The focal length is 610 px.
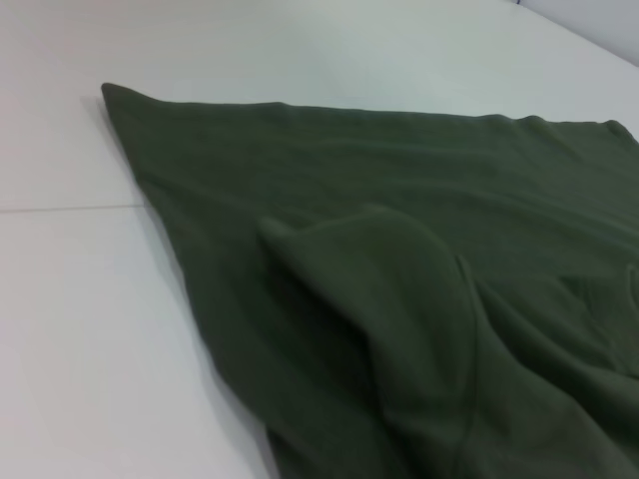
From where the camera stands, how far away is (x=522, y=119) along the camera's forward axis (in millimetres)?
586

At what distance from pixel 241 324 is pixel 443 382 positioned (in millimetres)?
95

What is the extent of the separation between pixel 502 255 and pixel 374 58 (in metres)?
0.350

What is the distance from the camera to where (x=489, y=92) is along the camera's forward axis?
65.4 centimetres

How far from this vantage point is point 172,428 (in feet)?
0.744

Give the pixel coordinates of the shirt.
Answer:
[399, 259]

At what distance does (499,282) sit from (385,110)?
0.771 ft

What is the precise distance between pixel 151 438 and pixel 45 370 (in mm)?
50

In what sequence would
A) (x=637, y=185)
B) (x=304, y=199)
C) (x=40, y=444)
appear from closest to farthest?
(x=40, y=444) → (x=304, y=199) → (x=637, y=185)

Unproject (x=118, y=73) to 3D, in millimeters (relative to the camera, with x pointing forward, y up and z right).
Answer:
(467, 130, -148)

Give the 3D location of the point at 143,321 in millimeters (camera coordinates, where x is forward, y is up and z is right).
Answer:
(266, -34, -74)

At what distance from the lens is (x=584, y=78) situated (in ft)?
2.613

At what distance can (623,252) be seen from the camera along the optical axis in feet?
1.355

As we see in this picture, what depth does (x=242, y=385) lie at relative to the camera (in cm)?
24.6

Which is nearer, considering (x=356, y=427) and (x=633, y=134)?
(x=356, y=427)

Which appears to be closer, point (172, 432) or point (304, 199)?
point (172, 432)

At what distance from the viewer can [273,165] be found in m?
0.401

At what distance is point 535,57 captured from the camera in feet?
2.717
